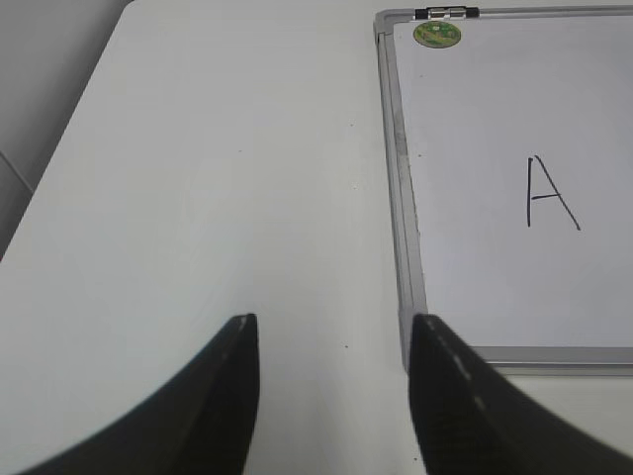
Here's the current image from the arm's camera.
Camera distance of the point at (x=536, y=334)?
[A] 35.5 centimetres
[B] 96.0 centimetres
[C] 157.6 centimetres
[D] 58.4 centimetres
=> [A] 35.5 centimetres
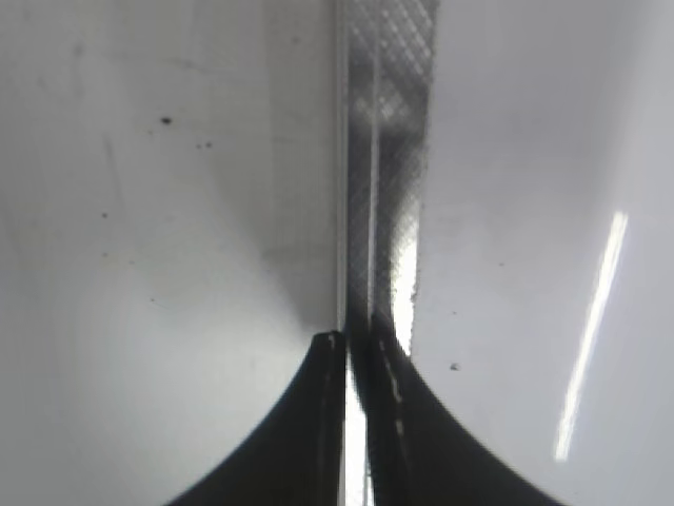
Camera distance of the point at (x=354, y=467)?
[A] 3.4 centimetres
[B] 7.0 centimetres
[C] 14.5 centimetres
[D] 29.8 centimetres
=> [C] 14.5 centimetres
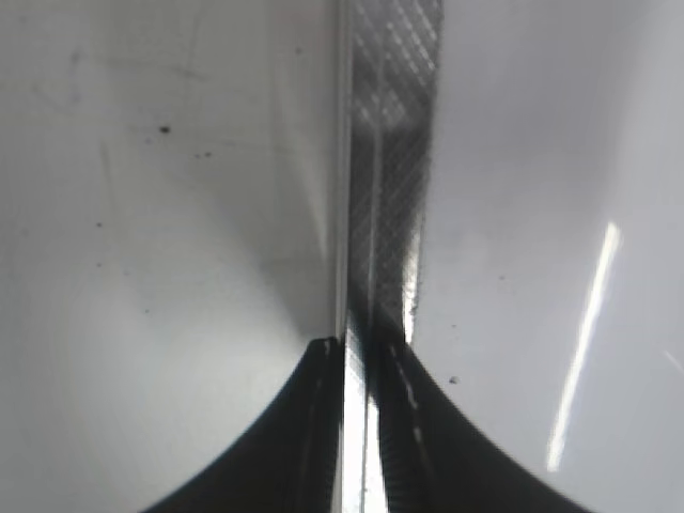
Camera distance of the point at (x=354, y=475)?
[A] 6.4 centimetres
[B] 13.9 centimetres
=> [B] 13.9 centimetres
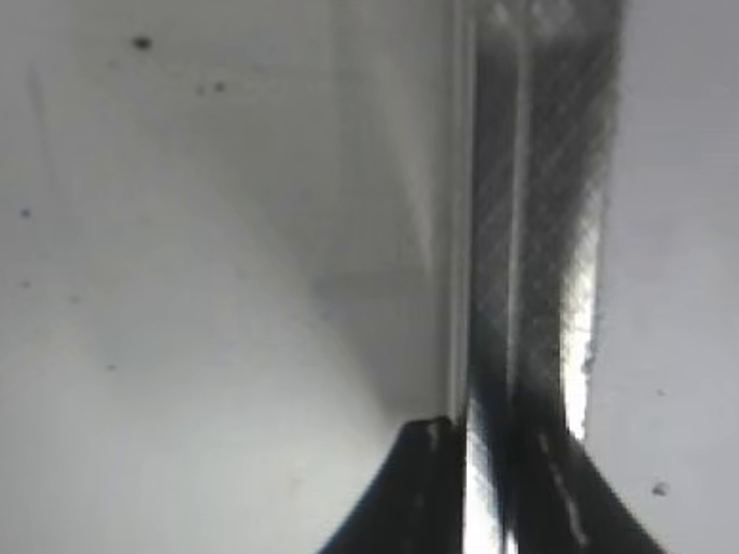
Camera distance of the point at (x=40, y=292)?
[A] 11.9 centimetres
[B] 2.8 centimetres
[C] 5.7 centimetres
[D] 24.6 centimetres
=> [A] 11.9 centimetres
